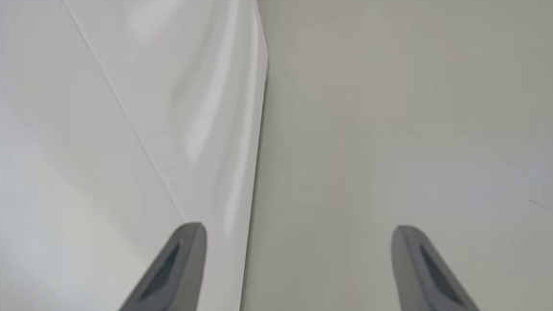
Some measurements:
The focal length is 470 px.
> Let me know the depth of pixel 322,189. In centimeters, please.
approximately 48.7cm
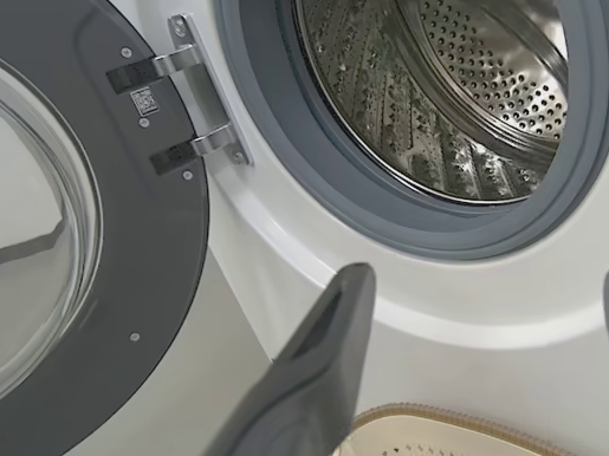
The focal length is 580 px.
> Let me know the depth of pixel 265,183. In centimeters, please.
approximately 58.0cm
